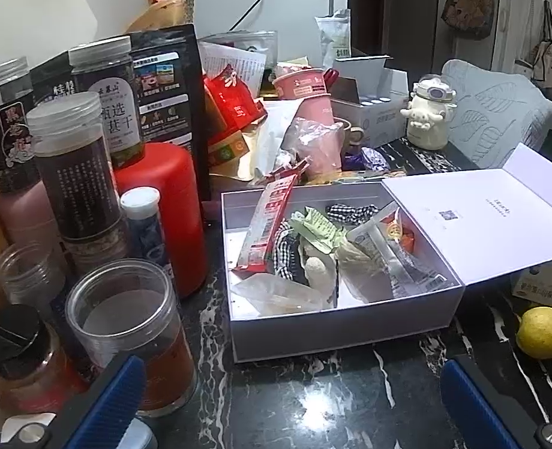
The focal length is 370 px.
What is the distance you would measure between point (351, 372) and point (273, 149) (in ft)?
1.082

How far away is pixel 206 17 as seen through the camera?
0.964 metres

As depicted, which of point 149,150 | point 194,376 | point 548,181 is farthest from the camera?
point 548,181

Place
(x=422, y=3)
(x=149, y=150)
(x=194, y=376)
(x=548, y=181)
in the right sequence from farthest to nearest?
(x=422, y=3) > (x=548, y=181) > (x=149, y=150) > (x=194, y=376)

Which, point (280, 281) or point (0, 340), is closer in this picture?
point (0, 340)

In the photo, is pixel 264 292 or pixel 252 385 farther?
pixel 264 292

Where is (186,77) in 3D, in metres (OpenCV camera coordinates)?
(-0.109, -0.179, 0.414)

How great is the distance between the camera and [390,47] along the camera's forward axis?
3488 millimetres

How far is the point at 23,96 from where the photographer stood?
0.775 feet

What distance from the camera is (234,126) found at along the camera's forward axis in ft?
1.541

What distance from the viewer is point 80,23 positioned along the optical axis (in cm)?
46.8

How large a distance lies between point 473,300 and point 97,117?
423mm

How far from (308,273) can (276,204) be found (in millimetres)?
108

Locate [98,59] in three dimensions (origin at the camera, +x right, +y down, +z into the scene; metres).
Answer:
(-0.150, -0.141, 0.264)

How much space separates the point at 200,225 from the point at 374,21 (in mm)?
3939

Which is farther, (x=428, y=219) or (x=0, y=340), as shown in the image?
(x=428, y=219)

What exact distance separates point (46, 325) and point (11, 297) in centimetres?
4.3

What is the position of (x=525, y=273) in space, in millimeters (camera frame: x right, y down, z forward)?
(295, 53, 361)

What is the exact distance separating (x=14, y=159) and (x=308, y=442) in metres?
0.335

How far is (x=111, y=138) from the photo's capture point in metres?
0.301

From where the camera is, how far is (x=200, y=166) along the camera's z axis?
47.9 cm

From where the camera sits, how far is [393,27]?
3.354m

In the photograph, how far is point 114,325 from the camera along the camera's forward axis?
0.247 m
